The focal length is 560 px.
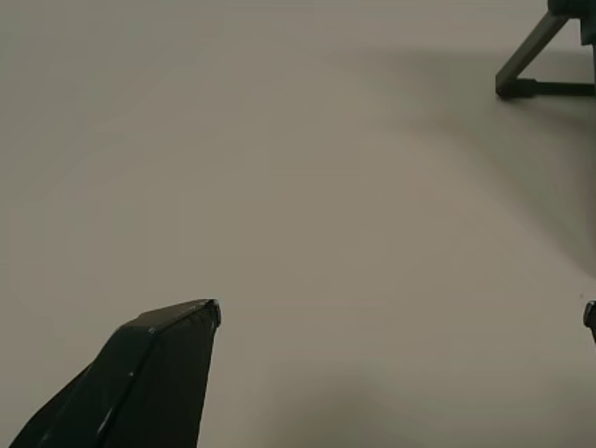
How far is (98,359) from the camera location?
7.1 cm

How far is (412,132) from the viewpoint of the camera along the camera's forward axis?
0.765ft

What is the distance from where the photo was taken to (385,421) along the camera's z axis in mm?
113

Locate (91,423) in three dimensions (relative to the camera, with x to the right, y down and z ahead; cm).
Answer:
(-2.3, 2.2, 6.2)

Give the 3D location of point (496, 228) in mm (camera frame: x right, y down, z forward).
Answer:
(68, 2, 188)

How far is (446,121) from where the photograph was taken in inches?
9.32

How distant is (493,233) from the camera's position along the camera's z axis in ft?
0.61

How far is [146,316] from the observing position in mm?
86

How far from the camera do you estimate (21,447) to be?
6.2 centimetres

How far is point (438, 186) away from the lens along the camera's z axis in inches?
8.11

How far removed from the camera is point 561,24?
0.639ft

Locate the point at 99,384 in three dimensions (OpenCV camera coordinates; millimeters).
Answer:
(-23, 19, 67)
